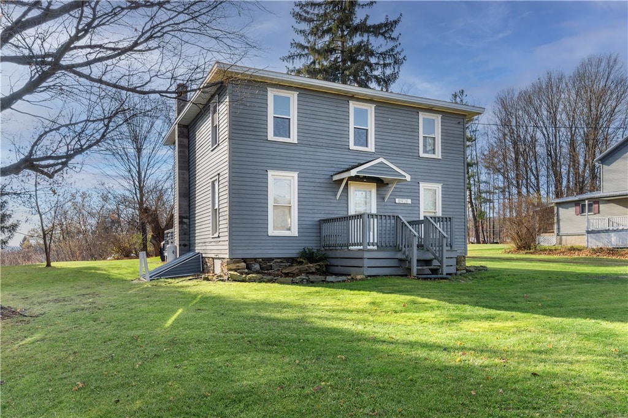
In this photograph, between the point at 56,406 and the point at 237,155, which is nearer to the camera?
the point at 56,406

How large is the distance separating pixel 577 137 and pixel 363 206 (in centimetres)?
3334

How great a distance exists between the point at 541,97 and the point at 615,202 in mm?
14498

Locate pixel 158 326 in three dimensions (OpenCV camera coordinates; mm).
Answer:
(-2246, 1706, 5980)

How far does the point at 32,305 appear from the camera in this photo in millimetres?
8438

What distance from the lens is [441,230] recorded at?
1181 cm

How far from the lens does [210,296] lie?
8.73 m

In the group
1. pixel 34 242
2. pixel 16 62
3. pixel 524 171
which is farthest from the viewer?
pixel 524 171

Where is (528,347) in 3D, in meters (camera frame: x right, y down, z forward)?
(2.58, 1.67, 4.98)

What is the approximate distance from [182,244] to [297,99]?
7.85 metres

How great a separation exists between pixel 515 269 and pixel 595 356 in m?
11.0

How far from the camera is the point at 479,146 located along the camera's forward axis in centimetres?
4328

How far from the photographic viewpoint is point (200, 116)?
50.8 feet

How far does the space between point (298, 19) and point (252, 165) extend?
17890mm

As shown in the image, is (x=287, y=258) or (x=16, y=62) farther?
(x=287, y=258)

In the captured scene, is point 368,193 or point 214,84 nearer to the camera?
point 214,84

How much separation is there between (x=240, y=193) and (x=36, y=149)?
688 cm

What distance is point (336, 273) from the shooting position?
40.1 feet

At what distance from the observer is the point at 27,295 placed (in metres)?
10.1

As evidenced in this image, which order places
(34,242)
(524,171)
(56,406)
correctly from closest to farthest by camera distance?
(56,406) < (34,242) < (524,171)

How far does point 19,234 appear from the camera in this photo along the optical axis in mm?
11461

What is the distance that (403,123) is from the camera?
14820mm

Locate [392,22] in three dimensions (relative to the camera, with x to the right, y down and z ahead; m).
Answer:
(5.02, -11.94, 26.56)
